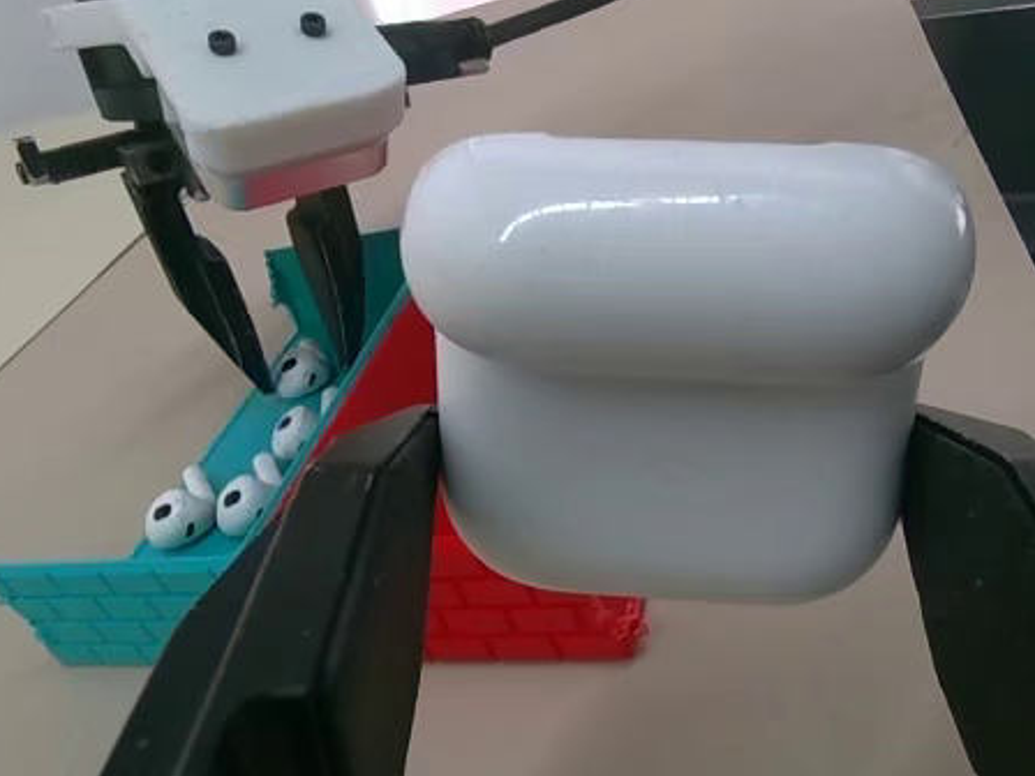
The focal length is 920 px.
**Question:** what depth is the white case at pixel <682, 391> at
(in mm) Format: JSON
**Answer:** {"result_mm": 89}

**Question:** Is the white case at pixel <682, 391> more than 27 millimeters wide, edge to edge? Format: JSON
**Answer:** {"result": true}

